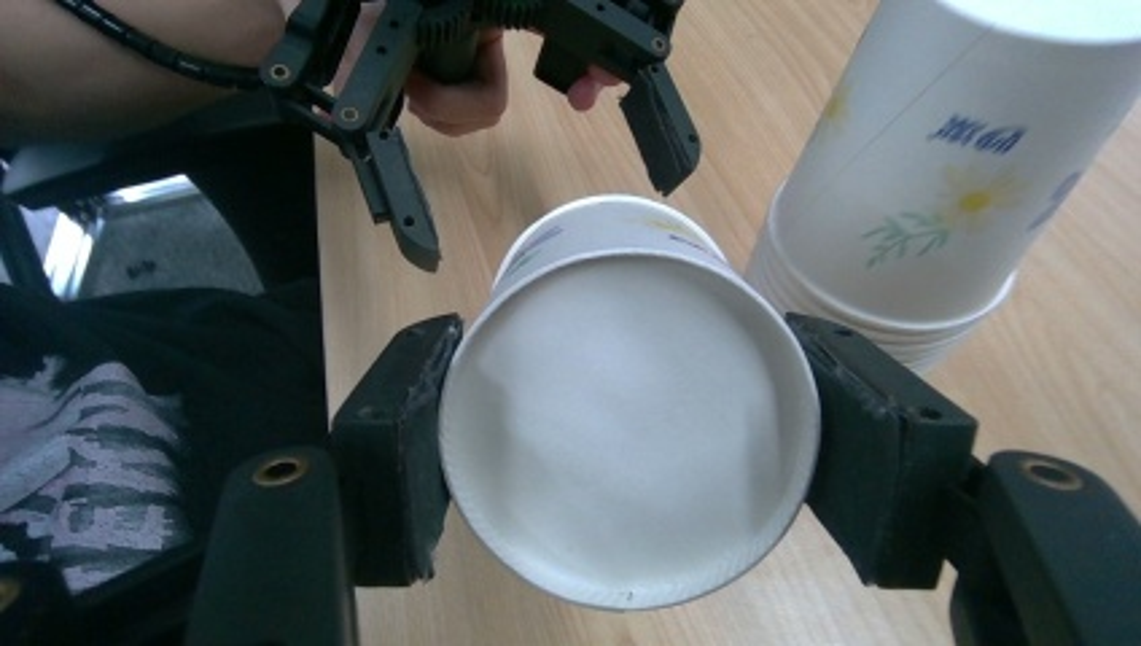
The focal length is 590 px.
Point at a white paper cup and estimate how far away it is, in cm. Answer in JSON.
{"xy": [631, 407], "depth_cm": 8.1}
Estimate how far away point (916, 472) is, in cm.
7.0
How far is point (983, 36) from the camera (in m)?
0.111
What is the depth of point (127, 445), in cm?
26.3
